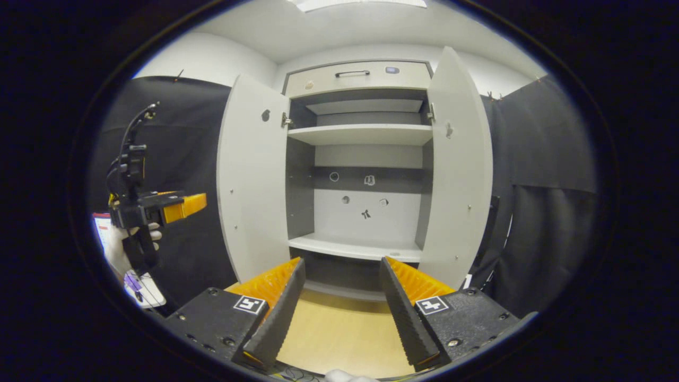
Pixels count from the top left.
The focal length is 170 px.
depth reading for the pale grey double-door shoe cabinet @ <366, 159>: 766 millimeters
